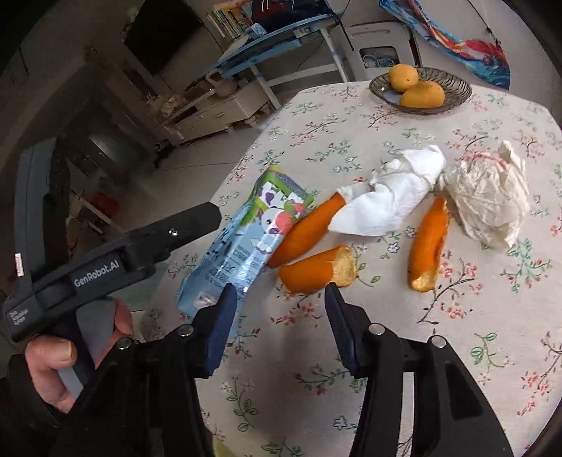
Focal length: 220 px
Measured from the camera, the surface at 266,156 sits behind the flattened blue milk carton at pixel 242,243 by 13 centimeters.
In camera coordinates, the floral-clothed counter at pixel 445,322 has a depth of 9 centimeters.
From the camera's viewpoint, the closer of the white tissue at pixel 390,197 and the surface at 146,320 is the white tissue at pixel 390,197.
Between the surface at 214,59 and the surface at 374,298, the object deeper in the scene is the surface at 214,59.
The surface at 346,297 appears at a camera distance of 13 centimeters.
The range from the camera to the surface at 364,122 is 22 centimeters.
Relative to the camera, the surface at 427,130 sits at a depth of 17 centimeters.
